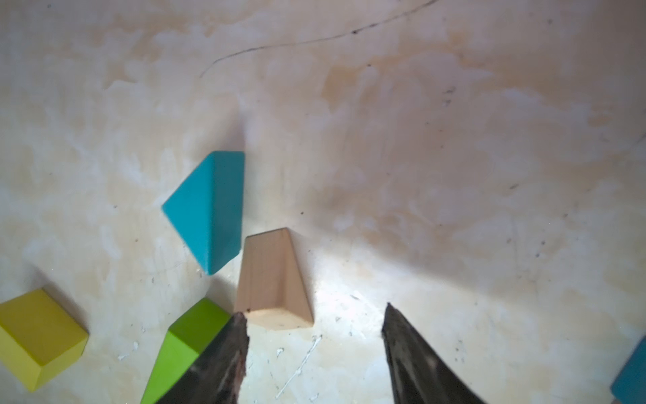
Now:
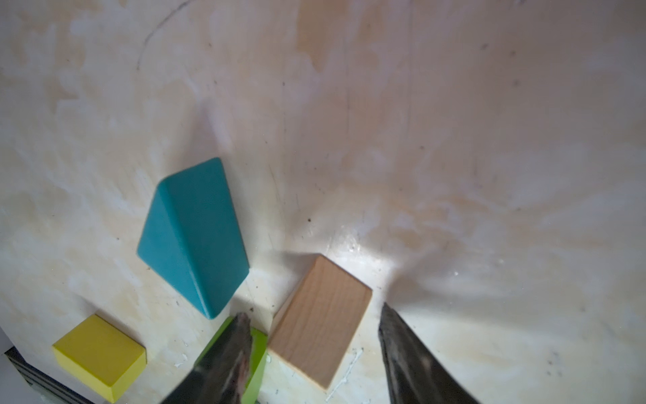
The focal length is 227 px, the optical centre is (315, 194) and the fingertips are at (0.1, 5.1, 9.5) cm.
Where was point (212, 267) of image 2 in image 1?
[220, 235]
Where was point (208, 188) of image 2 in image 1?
[234, 171]
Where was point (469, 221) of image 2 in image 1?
[411, 228]
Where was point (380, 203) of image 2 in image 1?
[355, 207]
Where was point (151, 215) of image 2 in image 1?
[190, 177]
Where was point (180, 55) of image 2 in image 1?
[238, 77]
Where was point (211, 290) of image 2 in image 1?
[216, 252]
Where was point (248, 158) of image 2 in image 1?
[266, 158]
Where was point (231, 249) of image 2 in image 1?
[234, 225]
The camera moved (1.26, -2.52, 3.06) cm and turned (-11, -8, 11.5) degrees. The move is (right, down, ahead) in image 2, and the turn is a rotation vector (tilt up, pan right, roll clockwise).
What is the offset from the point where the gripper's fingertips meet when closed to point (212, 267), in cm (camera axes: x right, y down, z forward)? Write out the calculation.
In image 1: (220, 235)
Lens distortion: small
Without the rotation = (220, 235) rotated by (11, 8, -11.5) degrees = (262, 204)
Disparity in y = 204 - 267 = -63 px
Pixels from centre = 204 - 194 = 10 px
Depth = (focal length * move down - pixels from centre * move ahead) / disparity = (227 * (-2.52) - 10 * 3.06) / (-63) = (-572.04 - 30.6) / (-63) = -602.64 / (-63) = 9.6 cm
Right of the camera: about -4.4 cm
Down from the camera: about 2.9 cm
Offset = (right, down, depth) - fingertips = (-4.4, 2.9, 9.6) - (0.1, 5.1, 9.5) = (-4.5, -2.2, 0.1) cm
Between the fingers? no
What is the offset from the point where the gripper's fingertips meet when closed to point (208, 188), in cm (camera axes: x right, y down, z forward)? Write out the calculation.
In image 1: (234, 171)
Lens distortion: small
Without the rotation = (234, 171) rotated by (11, 8, -11.5) degrees = (259, 141)
Disparity in x = 259 - 208 = 51 px
Pixels from centre = 259 - 315 = -56 px
Depth = (focal length * move right - pixels from centre * move ahead) / disparity = (227 * 1.26 - (-56) * 3.06) / 51 = (286.02 - (-171.36)) / 51 = 457.38 / 51 = 9.0 cm
Right of the camera = (x - centre x) * depth / focal length = (208 - 315) * 9.0 / 227 = -4.2 cm
Down from the camera = (y - centre y) * depth / focal length = (188 - 194) * 9.0 / 227 = -0.2 cm
Offset = (right, down, depth) - fingertips = (-4.2, -0.2, 9.0) - (0.1, 5.1, 9.5) = (-4.3, -5.3, -0.5) cm
Between the fingers? no
